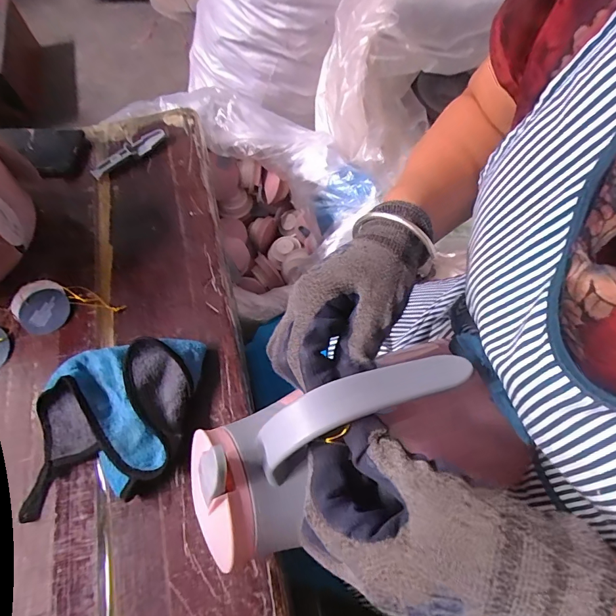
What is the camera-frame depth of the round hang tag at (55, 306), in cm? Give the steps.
Edge pixels: (31, 334), (124, 306)
Actual span parallel to the image plane ≈ 10.2 cm
Apparent span = √((124 - 31)² + (334 - 306)²) = 97 px
Focal length ≈ 390 px
Distance = focal length · actual span / apparent span = 390 · 10.2 / 97 = 41.0 cm
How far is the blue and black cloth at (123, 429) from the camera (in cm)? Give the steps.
Edge pixels: (19, 521), (205, 345)
Actual span parallel to the image plane ≈ 22.2 cm
Apparent span = √((205 - 19)² + (521 - 345)²) = 256 px
Distance = focal length · actual span / apparent span = 390 · 22.2 / 256 = 33.8 cm
